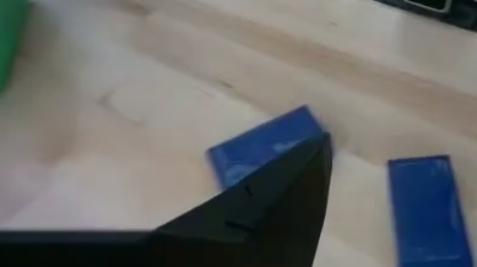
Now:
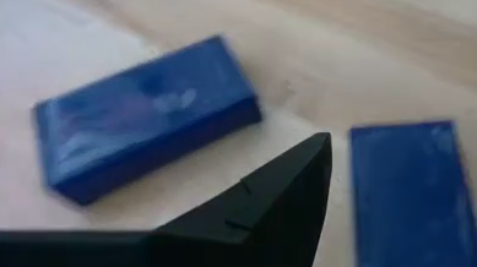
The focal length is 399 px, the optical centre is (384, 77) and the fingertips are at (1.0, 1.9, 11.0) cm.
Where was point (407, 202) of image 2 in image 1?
[422, 203]
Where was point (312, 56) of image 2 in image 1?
[360, 116]
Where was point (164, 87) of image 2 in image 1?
[277, 138]
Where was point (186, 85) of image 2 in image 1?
[289, 136]
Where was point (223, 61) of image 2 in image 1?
[309, 121]
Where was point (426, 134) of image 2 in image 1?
[431, 163]
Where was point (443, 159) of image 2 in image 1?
[442, 179]
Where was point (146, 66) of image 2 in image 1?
[264, 126]
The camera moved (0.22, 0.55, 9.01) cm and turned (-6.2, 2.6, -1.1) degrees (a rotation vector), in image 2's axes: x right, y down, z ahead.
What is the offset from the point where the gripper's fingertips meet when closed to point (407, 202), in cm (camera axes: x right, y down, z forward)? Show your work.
Same point in image 1: (422, 203)
Lens distortion: small
With the camera's turn undone = (422, 203) rotated by (6.2, -2.6, 1.1) degrees = (401, 157)
Shift in y = 157 − 202 = -45 px
Pixels from centre = 157 − 77 = 80 px
Depth = (focal length × move down − pixels from centre × move ahead) / shift = (399 × 0.55 − 80 × 9.01) / (-45) = (219.45 − 720.8) / (-45) = -501.35 / (-45) = 11.1 cm
Right of the camera = (x − centre x) × depth / focal length = (407 − 384) × 11.1 / 399 = 0.6 cm
Down from the camera = (y − centre y) × depth / focal length = (202 − 77) × 11.1 / 399 = 3.5 cm
Offset = (right, down, depth) − fingertips = (0.6, 3.5, 11.1) − (1.0, 1.9, 11.0) = (-0.4, 1.6, 0.1) cm
Would the fingertips close on that exact spot? maybe
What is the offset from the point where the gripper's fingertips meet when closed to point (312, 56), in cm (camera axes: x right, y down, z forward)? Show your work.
Same point in image 1: (360, 116)
Lens distortion: small
With the camera's turn undone = (360, 116) rotated by (6.2, -2.6, 1.1) degrees = (342, 72)
Shift in x = 342 − 312 = 30 px
Pixels from centre = 342 − 384 = -42 px
Depth = (focal length × move right − pixels from centre × move ahead) / shift = (399 × 0.22 − (-42) × 9.01) / 30 = (87.78 − (-378.42)) / 30 = 466.2 / 30 = 15.5 cm
Right of the camera = (x − centre x) × depth / focal length = (312 − 384) × 15.5 / 399 = -2.8 cm
Down from the camera = (y − centre y) × depth / focal length = (56 − 77) × 15.5 / 399 = -0.8 cm
Offset = (right, down, depth) − fingertips = (-2.8, -0.8, 15.5) − (1.0, 1.9, 11.0) = (-3.8, -2.7, 4.5) cm
Would the fingertips close on that exact spot? no
